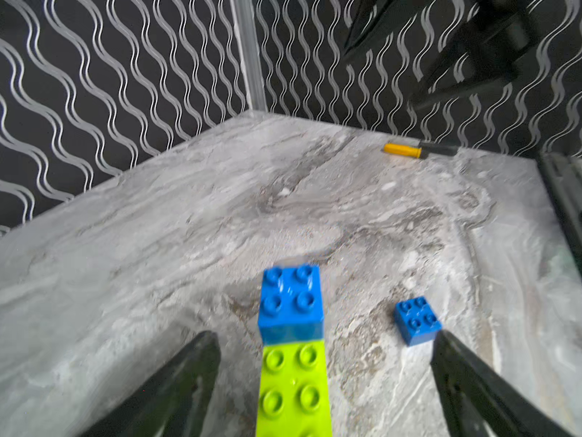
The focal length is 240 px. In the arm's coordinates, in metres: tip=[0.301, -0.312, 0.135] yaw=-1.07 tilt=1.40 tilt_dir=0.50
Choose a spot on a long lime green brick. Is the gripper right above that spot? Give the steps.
Long lime green brick: pixel (293, 396)
Spot straight below the gripper: (326, 370)
Error right in the picture ≈ -0.014 m
Error up in the picture ≈ -0.009 m
Picture right, in the arm's axes = (cos(yaw), sin(yaw)) = (cos(-1.07), sin(-1.07)) = (0.480, -0.877)
Picture up, in the arm's axes = (-sin(yaw), cos(yaw)) = (0.877, 0.480)
Move = error right × picture right + error up × picture up = -0.014 × (0.480, -0.877) + (-0.009) × (0.877, 0.480) = (-0.015, 0.008) m
Goal = tip + move = (0.301, -0.312) + (-0.015, 0.008) = (0.286, -0.304) m
Distance to move = √((-0.015)² + 0.008²) = 0.017 m
Lined up (within 0.02 m)? 0.017 < 0.02, so yes
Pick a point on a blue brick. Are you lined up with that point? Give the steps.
Blue brick: pixel (291, 313)
Spot straight below the gripper: (326, 370)
Error right in the picture ≈ -0.016 m
Error up in the picture ≈ 0.016 m
Picture right, in the arm's axes = (cos(yaw), sin(yaw)) = (cos(-1.07), sin(-1.07)) = (0.480, -0.877)
Picture up, in the arm's axes = (-sin(yaw), cos(yaw)) = (0.877, 0.480)
Move = error right × picture right + error up × picture up = -0.016 × (0.480, -0.877) + 0.016 × (0.877, 0.480) = (0.006, 0.022) m
Goal = tip + move = (0.301, -0.312) + (0.006, 0.022) = (0.307, -0.290) m
Distance to move = √(0.006² + 0.022²) = 0.023 m
Lined up (within 0.02 m)? 0.023 ≥ 0.02, so no
